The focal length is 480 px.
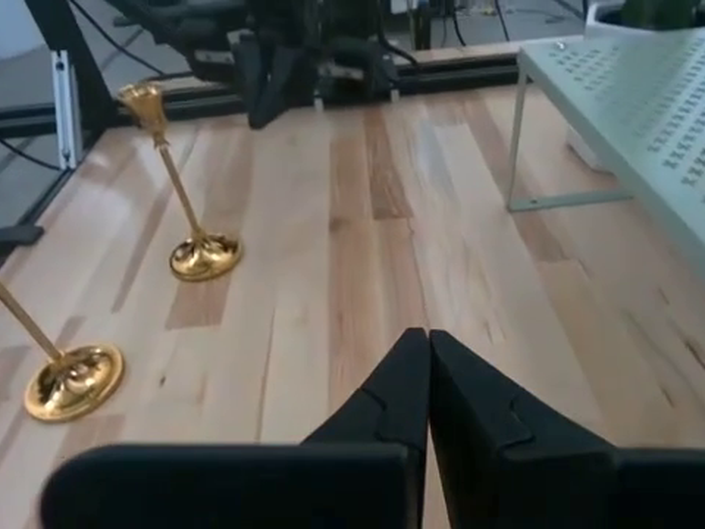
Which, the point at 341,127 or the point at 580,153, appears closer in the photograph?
the point at 580,153

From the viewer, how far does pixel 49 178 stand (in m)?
0.602

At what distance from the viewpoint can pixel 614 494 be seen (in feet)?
0.114

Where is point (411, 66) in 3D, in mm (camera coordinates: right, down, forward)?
(87, -286, 694)

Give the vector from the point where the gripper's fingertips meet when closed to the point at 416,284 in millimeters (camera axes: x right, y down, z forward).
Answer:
(36, -3, 288)

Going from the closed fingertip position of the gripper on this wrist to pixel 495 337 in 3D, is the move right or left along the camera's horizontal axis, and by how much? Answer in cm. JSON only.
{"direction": "right", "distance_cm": 8.8}

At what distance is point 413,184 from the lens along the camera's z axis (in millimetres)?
508

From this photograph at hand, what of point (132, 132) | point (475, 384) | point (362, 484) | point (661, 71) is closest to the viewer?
point (362, 484)

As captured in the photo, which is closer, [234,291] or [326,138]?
[234,291]

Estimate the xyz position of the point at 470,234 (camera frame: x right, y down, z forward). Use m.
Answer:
(0.109, -0.028, 0.436)

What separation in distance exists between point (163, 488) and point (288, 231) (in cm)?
43.8

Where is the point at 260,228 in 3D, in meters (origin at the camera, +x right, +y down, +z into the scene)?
(-0.089, -0.035, 0.479)

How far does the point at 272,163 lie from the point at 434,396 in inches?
20.40

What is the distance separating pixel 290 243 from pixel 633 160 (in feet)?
0.997

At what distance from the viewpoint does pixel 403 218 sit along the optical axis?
0.465 m

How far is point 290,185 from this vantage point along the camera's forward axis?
0.532 metres

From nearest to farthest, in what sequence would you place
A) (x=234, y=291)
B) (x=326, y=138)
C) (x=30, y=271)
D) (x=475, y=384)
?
(x=475, y=384), (x=234, y=291), (x=30, y=271), (x=326, y=138)

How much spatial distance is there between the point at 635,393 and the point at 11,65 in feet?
13.703

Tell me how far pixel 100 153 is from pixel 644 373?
652 millimetres

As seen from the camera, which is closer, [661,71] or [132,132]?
[661,71]

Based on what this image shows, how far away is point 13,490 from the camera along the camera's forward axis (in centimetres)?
30.4

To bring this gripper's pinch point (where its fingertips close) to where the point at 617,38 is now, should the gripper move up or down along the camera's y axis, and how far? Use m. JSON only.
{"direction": "up", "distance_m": 0.194}

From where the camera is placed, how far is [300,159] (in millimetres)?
575

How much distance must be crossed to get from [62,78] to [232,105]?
20.6cm

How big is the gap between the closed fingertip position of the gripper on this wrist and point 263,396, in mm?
248

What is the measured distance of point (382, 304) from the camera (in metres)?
0.384

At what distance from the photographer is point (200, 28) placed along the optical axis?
0.482m
